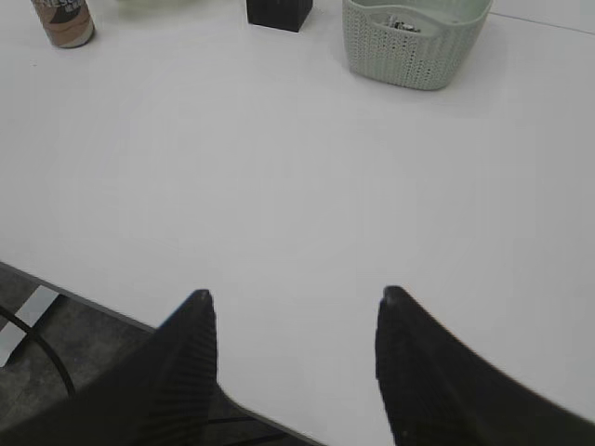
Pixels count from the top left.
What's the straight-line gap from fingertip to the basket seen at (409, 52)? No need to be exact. About 43cm
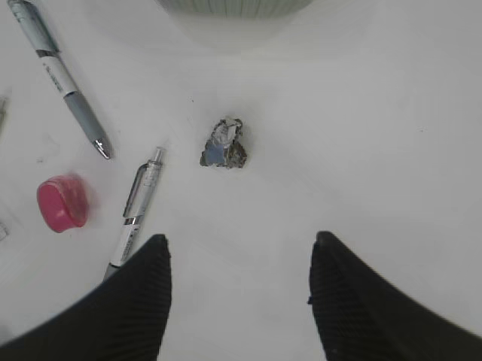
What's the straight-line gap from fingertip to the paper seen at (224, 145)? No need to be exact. About 14cm
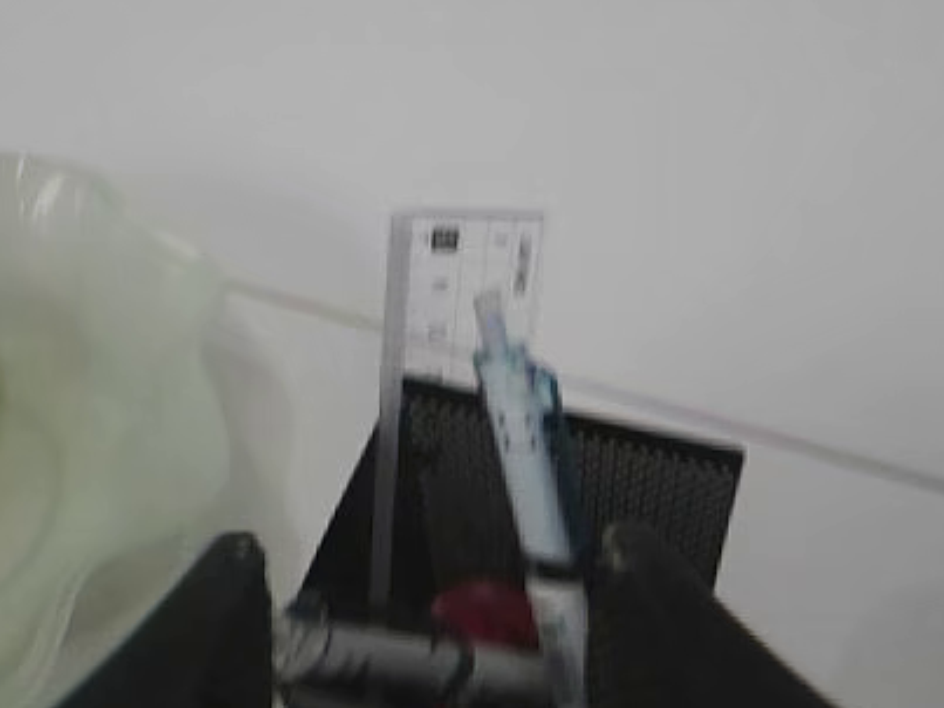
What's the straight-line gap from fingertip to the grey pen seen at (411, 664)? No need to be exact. About 9cm
